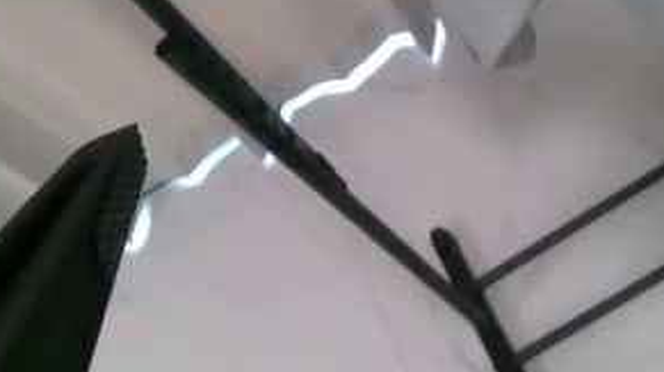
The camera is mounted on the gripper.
- Where along the depth axis is the point at (475, 300), counting from the camera, in m? A rough figure will do. Number only.
= 1.2
- Where along the depth axis is the point at (140, 110), counting from the camera, in m? A rough figure will do. Number only.
= 1.5
- Where along the depth axis is the point at (402, 284), counting from the camera, in m? A rough figure will do. Number only.
= 1.3
